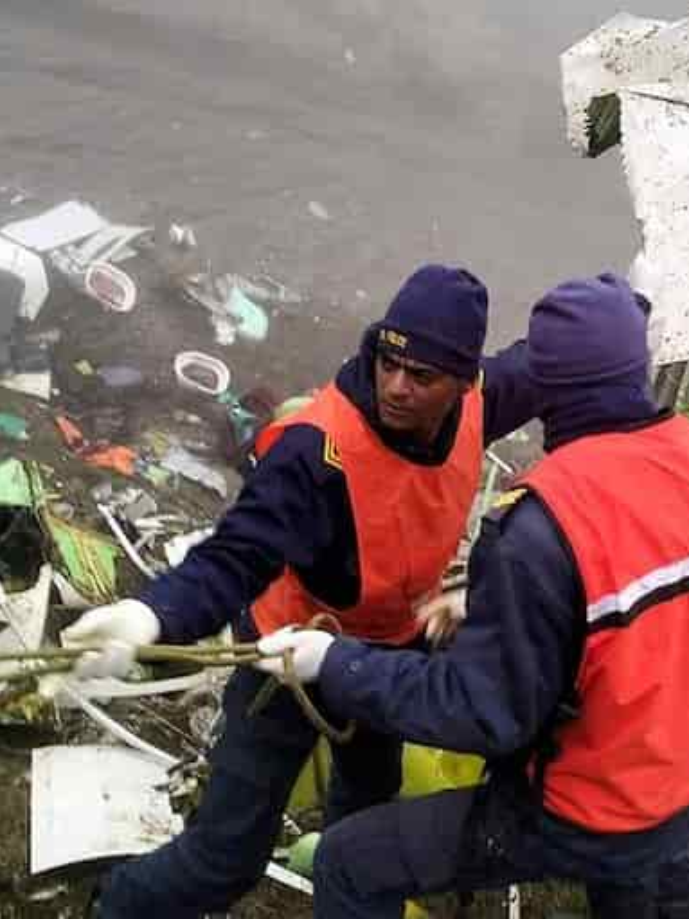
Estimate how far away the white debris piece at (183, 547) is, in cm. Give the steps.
Endpoints: (169, 566), (212, 526)
Actual size ≈ 27.4 cm
Size in pixels = √((212 − 169)² + (566 − 526)²) = 59 px
Focal length ≈ 1050 px
Distance from the camera = focal length × actual size / size in pixels = 1050 × 27.4 / 59 = 487.6 cm
